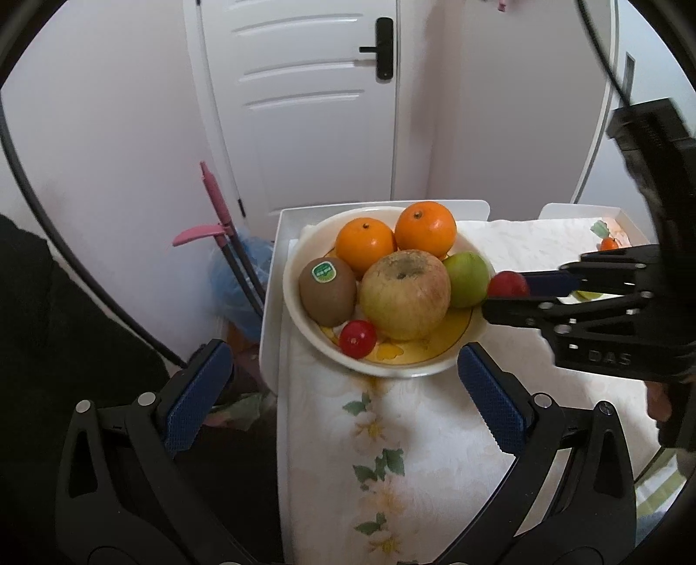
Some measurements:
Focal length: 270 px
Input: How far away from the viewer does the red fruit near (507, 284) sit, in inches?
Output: The camera is 6.1 inches from the red fruit near (507, 284).
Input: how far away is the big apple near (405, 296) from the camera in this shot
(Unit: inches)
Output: Its depth is about 7.0 inches.
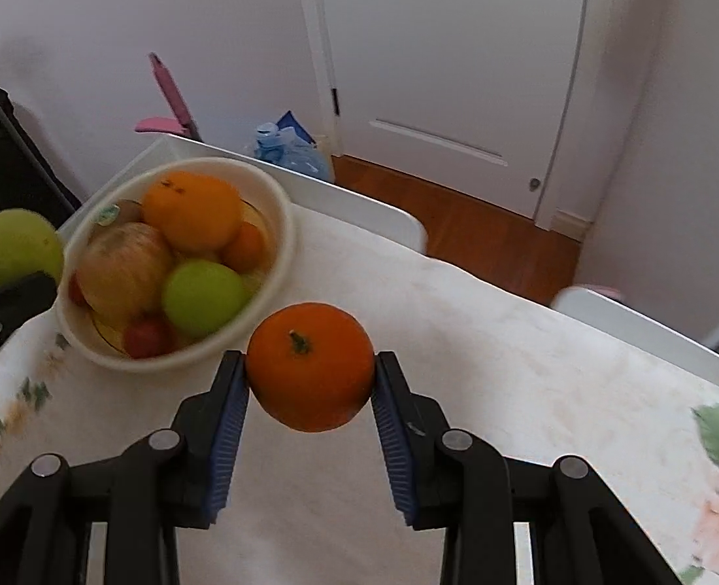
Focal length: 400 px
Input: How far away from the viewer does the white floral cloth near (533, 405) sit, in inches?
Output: The camera is 8.8 inches from the white floral cloth near (533, 405).
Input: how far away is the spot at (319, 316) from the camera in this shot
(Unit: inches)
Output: Its depth is about 4.4 inches.
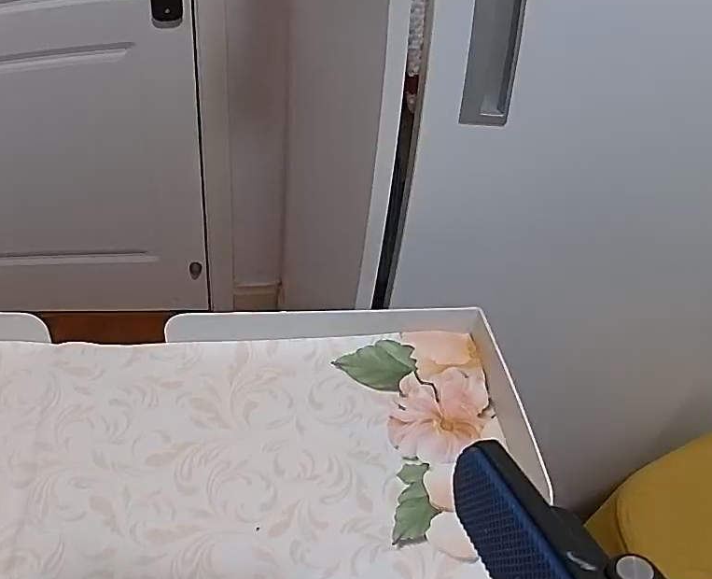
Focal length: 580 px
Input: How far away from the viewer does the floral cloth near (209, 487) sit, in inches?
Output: The camera is 14.5 inches from the floral cloth near (209, 487).
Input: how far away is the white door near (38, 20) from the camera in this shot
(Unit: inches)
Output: Its depth is about 38.3 inches.
